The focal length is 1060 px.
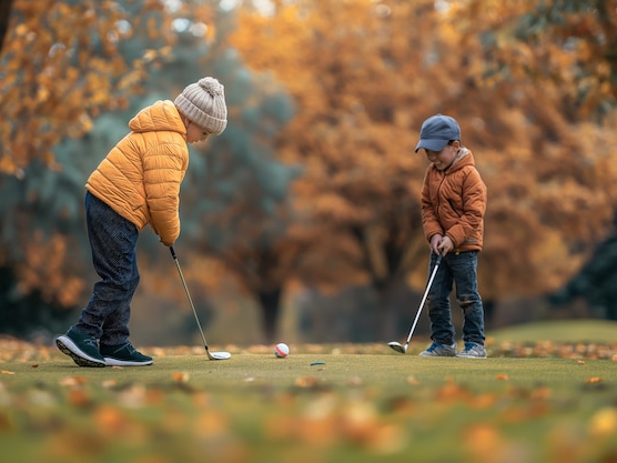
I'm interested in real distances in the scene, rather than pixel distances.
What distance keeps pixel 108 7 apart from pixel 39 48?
1139 mm

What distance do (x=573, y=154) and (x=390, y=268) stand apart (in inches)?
223

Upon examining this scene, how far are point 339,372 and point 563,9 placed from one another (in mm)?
7829

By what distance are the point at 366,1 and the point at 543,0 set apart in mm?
14615

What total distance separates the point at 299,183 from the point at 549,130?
22.9 ft

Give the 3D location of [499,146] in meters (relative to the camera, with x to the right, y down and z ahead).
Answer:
(4.97, -2.22, 27.62)

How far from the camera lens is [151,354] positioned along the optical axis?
34.2 feet

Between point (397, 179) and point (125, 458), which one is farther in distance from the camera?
point (397, 179)

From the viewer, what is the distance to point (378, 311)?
95.5 ft

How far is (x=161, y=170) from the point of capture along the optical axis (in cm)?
737

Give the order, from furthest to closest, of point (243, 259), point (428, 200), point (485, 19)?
point (243, 259)
point (485, 19)
point (428, 200)

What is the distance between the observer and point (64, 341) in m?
7.25

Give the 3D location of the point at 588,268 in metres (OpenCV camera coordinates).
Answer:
(8.78, 1.15, 33.36)

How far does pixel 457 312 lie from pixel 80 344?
86.5ft

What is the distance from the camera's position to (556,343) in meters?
13.9

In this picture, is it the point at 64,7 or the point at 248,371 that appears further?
the point at 64,7

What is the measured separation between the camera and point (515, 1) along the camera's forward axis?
1564 cm

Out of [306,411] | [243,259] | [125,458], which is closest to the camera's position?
[125,458]

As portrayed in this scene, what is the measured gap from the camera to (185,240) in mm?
26725

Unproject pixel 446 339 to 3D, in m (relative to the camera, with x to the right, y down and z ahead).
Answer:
(1.15, 0.89, 8.82)

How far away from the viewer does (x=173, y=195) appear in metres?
7.36

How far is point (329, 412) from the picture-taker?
390 cm
